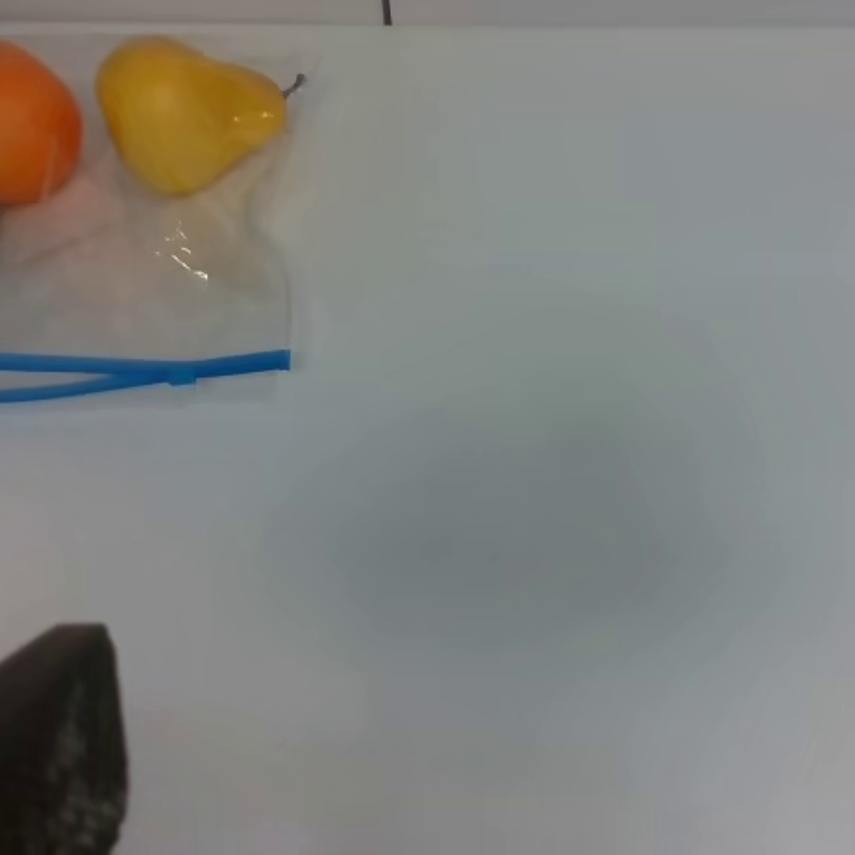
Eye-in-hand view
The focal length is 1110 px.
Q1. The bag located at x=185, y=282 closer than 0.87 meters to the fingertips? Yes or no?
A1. Yes

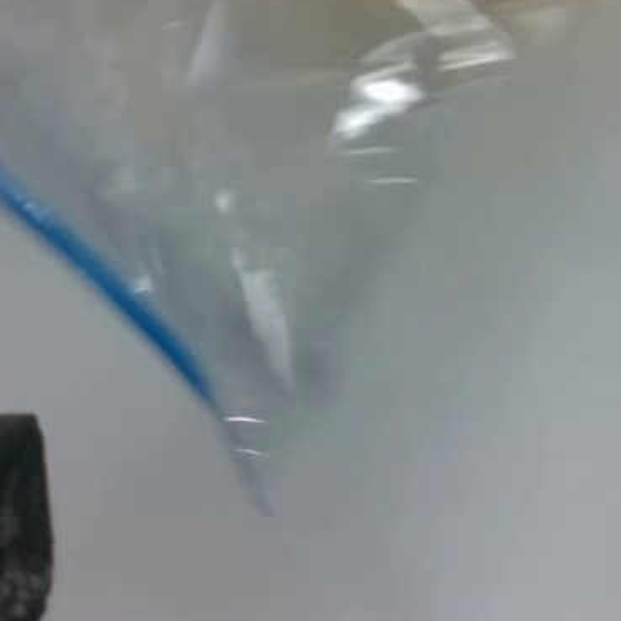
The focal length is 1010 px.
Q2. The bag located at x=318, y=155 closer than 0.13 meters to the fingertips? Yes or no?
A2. No

